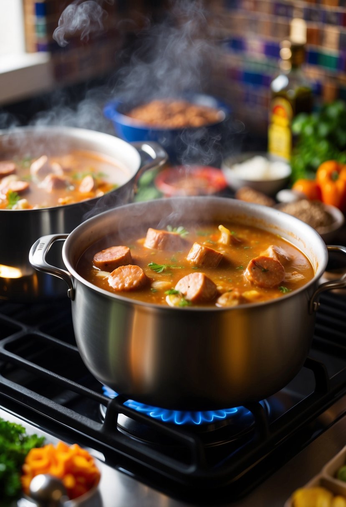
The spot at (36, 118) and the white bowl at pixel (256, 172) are 1.3ft apart.
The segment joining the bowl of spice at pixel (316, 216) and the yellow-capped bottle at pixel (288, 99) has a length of 0.9ft.
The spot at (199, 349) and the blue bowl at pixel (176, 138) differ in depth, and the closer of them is the spot at (199, 349).
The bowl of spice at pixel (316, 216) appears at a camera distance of 4.6ft.
